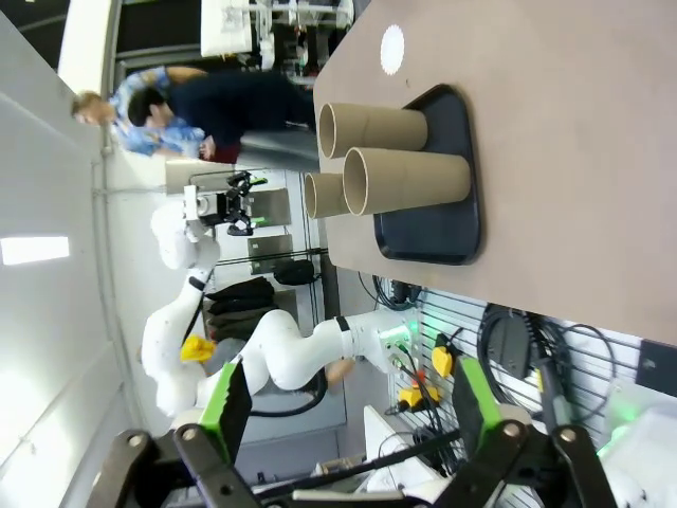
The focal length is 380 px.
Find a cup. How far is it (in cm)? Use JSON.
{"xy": [349, 126], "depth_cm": 51.4}
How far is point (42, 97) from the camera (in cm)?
216.7
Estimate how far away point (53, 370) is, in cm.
214.6
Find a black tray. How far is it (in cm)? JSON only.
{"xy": [440, 233], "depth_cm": 58.2}
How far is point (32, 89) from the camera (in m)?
1.981
